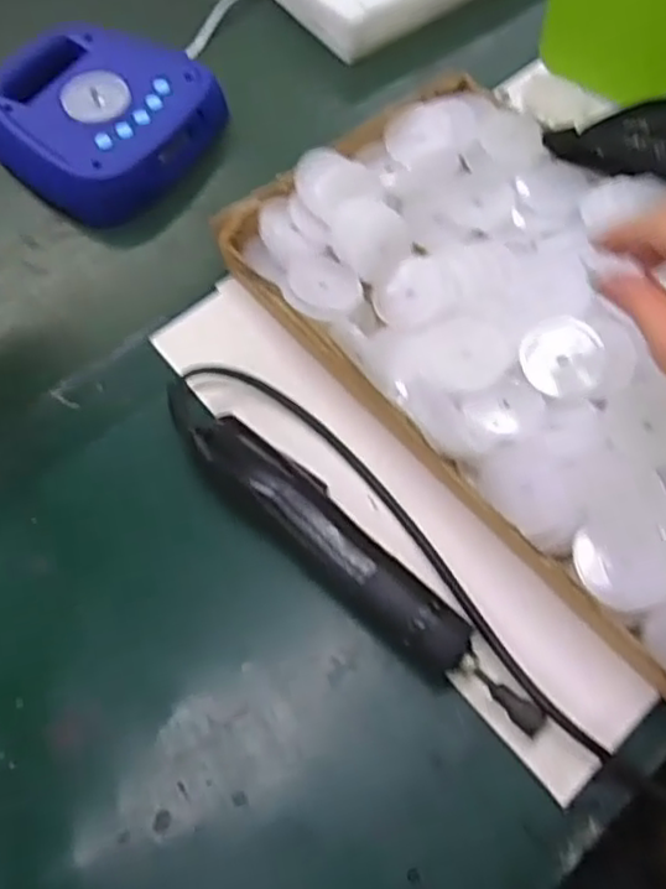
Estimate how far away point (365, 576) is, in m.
0.443
